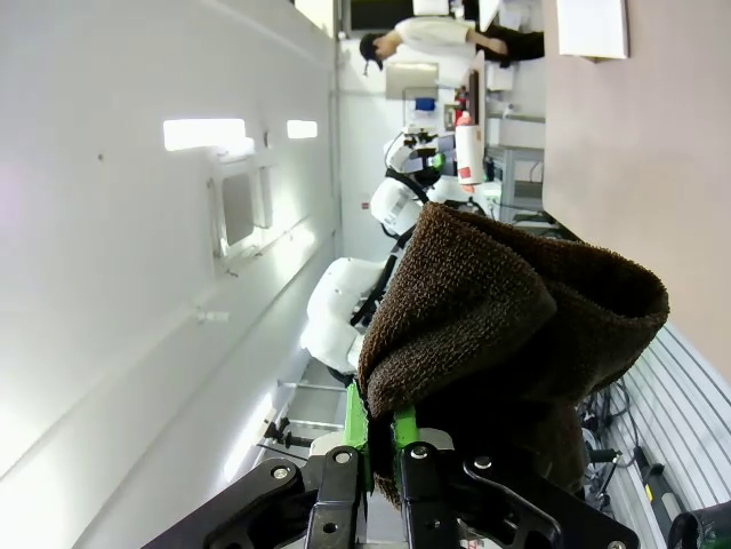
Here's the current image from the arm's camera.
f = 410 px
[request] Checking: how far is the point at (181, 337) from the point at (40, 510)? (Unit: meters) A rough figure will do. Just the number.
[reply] 1.4
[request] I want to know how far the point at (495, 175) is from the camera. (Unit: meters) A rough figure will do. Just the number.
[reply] 2.4
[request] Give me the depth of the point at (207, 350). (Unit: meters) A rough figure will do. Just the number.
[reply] 2.7
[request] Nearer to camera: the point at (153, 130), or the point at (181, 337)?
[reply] point at (153, 130)
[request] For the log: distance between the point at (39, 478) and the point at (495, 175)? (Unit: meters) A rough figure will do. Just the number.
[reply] 2.9
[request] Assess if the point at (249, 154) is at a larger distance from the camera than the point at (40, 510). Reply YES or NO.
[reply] YES
